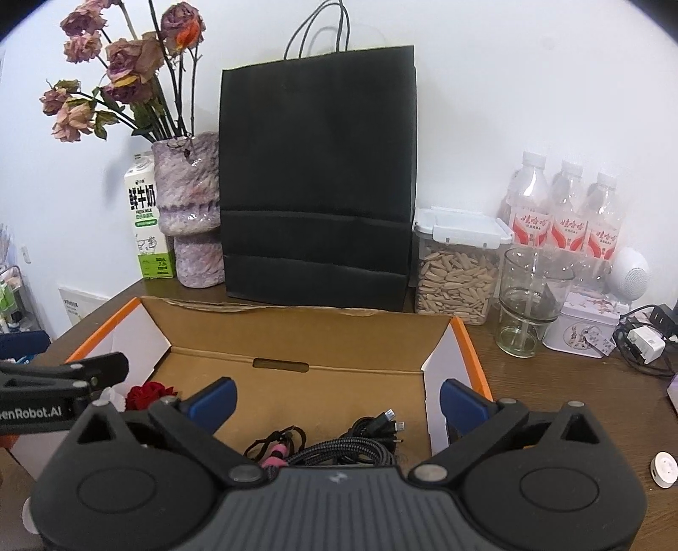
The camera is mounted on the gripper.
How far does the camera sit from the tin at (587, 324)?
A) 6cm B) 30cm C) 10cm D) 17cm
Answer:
B
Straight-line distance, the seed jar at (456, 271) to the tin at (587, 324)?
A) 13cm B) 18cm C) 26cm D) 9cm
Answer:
B
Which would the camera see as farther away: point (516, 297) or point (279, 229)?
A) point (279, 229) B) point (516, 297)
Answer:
A
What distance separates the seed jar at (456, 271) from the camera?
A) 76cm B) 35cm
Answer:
B
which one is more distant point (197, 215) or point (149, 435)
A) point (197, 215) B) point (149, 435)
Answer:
A
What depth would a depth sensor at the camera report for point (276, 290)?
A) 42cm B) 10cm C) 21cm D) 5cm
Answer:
A
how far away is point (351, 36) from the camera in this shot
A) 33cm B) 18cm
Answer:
A
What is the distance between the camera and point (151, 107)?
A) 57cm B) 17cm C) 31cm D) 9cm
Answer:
C
